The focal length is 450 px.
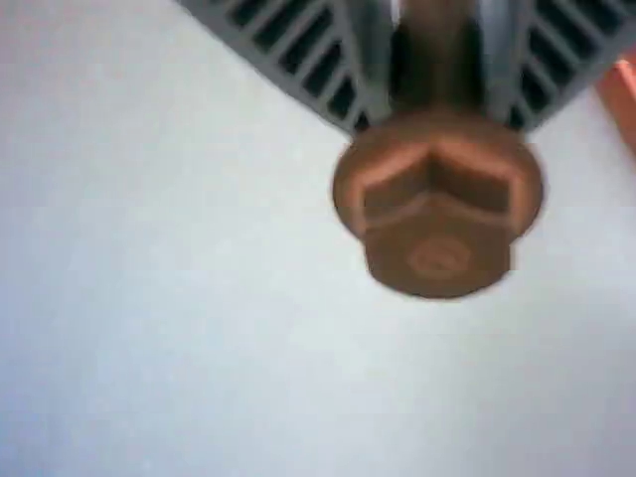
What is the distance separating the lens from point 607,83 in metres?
0.14

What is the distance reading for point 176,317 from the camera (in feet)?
0.61

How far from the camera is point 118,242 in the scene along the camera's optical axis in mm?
170

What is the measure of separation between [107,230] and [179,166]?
4.0 centimetres

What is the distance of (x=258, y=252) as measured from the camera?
170mm

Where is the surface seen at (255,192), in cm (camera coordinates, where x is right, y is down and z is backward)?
(-2.2, -1.6, -15.8)

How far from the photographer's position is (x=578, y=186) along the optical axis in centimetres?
15.1

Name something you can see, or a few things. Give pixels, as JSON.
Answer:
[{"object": "copper bolt", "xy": [437, 213]}]

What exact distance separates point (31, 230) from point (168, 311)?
59 mm

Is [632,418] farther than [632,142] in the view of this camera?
Yes

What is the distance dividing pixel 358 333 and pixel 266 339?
0.126 feet

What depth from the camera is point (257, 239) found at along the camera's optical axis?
0.17m

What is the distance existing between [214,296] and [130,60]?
90 millimetres

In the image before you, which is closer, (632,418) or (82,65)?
(82,65)

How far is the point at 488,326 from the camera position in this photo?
0.18 metres

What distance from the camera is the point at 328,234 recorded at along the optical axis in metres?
0.16

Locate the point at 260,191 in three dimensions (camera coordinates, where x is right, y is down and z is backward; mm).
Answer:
(-20, -17, -158)
